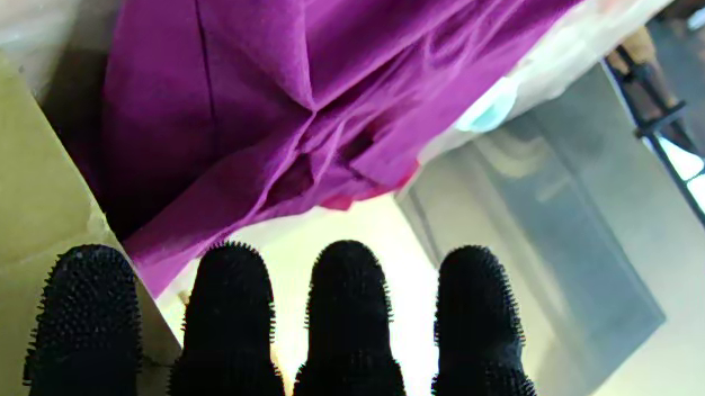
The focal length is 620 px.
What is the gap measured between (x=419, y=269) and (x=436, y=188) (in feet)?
0.398

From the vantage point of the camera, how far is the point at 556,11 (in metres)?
0.410

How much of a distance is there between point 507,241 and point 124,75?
75.7 cm

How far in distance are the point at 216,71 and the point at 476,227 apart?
0.718 meters

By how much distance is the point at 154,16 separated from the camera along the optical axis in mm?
158

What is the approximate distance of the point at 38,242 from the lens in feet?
0.474

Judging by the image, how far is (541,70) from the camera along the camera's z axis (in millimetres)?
701

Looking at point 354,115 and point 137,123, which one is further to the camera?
point 354,115

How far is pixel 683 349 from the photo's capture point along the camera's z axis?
3.123 ft

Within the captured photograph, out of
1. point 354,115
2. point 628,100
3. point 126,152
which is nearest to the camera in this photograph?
point 126,152

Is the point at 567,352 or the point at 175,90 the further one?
the point at 567,352

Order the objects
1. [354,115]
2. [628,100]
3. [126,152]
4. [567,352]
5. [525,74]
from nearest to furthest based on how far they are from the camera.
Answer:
[126,152] → [354,115] → [525,74] → [567,352] → [628,100]

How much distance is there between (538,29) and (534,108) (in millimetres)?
584

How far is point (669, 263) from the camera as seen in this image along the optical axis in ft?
3.295

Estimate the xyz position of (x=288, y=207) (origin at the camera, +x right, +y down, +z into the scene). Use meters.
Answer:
(-0.047, 0.008, 0.460)

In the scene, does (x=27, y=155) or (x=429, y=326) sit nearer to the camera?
(x=27, y=155)

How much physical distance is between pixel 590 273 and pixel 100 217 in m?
0.884

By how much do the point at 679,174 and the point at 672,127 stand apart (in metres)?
0.408

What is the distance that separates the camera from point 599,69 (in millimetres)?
1096

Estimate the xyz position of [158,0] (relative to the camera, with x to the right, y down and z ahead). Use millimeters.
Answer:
(-48, -49, 155)

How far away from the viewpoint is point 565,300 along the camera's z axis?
883 mm

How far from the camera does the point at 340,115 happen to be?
33.6 centimetres

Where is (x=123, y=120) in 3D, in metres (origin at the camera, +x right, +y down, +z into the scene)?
(-0.068, -0.023, 0.184)
